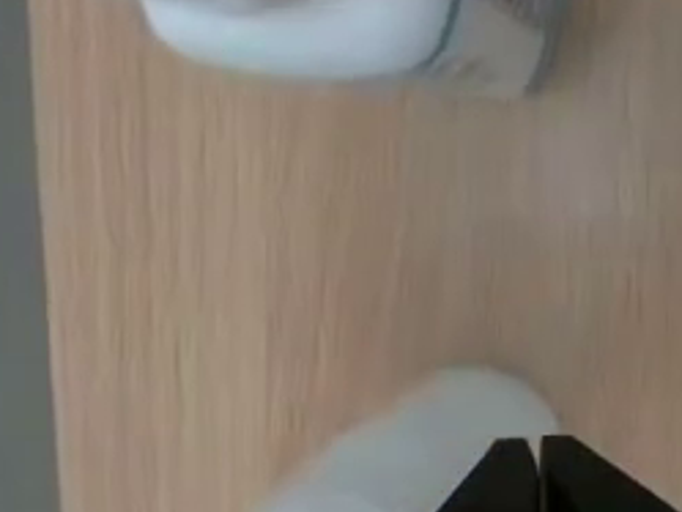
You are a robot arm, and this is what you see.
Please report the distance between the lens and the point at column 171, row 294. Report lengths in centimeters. around 17.4 cm
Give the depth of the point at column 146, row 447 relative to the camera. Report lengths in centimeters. around 18.0 cm
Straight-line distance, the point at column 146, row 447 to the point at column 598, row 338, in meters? around 0.093 m
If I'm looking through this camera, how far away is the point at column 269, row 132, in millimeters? around 162 mm
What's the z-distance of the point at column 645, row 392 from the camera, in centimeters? around 14.0 cm
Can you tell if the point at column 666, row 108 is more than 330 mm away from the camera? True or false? false
